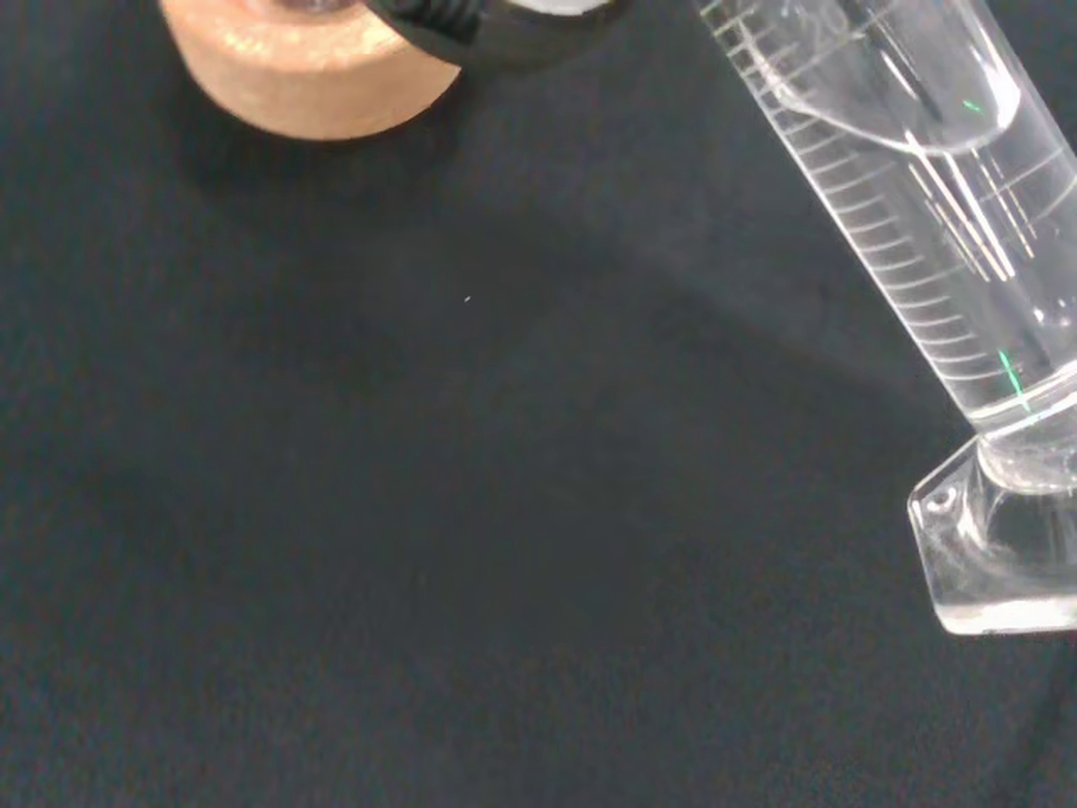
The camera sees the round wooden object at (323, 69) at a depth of 24.1 centimetres.
